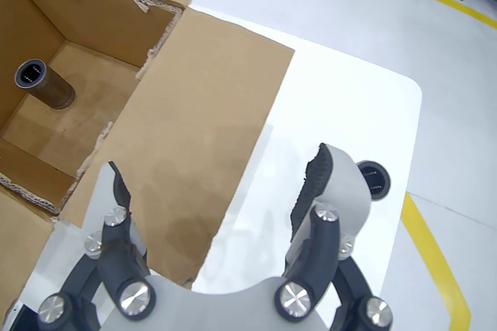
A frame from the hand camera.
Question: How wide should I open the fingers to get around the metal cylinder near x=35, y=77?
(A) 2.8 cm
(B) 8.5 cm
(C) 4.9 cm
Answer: (C) 4.9 cm

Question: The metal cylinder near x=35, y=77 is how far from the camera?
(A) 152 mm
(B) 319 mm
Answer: (B) 319 mm

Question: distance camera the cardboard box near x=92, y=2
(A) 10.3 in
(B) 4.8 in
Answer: (A) 10.3 in

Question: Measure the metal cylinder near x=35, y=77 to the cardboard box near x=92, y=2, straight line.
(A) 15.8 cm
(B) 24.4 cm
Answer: (A) 15.8 cm

